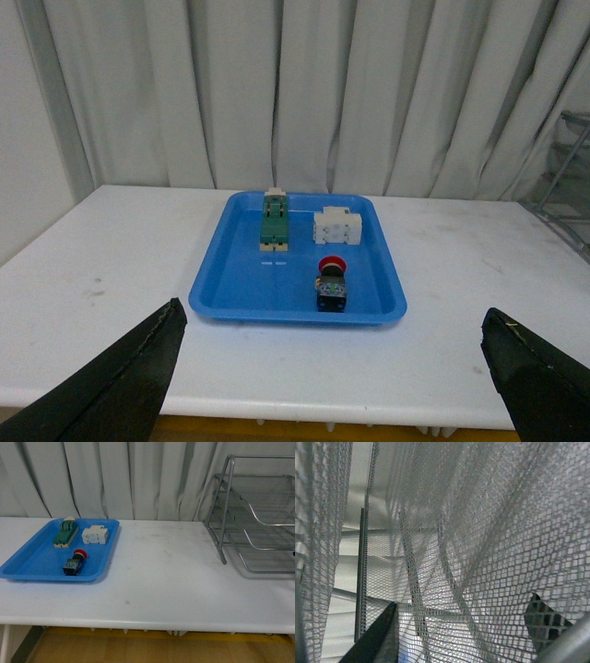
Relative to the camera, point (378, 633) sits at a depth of 0.079 meters.
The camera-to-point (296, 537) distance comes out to 0.057 meters.
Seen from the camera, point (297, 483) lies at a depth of 0.059 meters.
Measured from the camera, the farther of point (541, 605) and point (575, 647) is point (541, 605).
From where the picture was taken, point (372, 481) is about 0.344 meters away.
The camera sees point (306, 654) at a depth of 0.062 meters.
